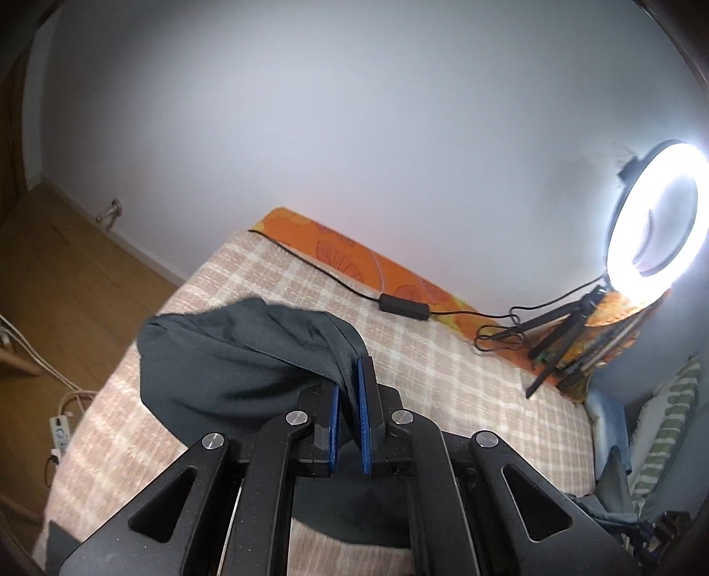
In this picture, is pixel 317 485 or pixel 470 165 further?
pixel 470 165

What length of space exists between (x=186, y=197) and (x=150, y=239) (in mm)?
204

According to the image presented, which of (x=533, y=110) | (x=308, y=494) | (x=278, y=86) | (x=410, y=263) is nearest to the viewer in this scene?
(x=308, y=494)

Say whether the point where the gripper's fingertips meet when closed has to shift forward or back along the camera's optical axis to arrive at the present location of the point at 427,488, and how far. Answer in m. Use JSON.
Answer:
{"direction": "back", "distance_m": 0.080}

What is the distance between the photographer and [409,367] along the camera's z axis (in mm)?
289

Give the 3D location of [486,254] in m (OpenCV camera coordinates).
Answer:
(0.207, -0.059, 0.378)

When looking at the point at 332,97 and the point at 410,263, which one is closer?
the point at 332,97

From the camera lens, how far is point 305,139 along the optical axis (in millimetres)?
337

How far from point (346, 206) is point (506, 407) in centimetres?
37.2

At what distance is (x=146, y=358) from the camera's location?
112mm

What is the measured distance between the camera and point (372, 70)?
0.839ft

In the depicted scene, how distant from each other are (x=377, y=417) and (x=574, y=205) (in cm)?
40.9

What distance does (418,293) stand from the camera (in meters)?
0.40

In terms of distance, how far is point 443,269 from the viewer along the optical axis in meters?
0.41

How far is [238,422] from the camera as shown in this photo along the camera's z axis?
120mm

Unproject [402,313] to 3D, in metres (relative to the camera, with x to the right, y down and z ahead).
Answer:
(0.064, 0.024, 0.337)

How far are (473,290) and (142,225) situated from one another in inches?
29.13

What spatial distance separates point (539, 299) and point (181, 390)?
1.646 ft

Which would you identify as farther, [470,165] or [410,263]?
[410,263]

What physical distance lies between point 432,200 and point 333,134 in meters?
0.16

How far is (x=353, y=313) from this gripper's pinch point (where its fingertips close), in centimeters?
17.8

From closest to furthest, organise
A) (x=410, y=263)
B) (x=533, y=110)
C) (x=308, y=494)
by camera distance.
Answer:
(x=308, y=494) < (x=533, y=110) < (x=410, y=263)

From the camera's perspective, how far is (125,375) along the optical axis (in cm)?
15.8

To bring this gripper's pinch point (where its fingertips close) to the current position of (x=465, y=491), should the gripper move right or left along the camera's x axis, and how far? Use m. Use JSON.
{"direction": "right", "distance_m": 0.034}

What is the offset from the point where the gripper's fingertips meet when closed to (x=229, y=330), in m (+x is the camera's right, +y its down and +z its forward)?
(-0.066, -0.015, 0.008)

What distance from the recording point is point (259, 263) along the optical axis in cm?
30.0

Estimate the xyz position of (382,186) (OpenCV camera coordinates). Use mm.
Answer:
(44, -149, 357)
